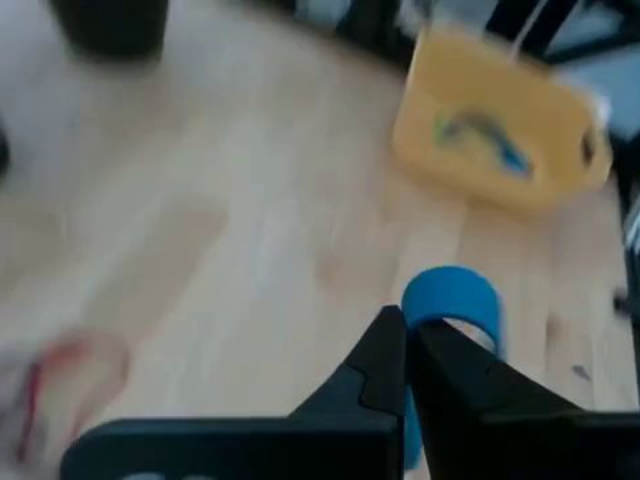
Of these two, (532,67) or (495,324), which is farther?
(532,67)

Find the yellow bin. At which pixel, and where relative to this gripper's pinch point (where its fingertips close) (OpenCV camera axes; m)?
(498, 127), offset (0.184, -0.150, 0.371)

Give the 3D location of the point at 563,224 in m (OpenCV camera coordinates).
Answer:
(0.259, -0.016, 0.436)

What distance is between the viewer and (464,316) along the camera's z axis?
0.301 ft

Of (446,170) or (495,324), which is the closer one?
(495,324)

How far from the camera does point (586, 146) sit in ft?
1.397

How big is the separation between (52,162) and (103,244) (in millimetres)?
83

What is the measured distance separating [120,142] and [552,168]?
1.392 feet

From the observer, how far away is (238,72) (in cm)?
44.4

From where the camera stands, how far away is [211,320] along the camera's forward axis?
30.0 cm

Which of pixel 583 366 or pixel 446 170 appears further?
pixel 446 170

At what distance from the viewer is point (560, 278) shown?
39.5 cm

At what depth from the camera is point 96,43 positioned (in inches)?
15.04

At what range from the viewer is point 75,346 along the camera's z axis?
27.3cm

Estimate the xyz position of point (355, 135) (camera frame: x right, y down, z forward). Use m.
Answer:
(0.036, -0.105, 0.435)

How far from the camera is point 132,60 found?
408 millimetres

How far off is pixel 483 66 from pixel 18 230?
434 millimetres

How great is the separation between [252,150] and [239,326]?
166mm
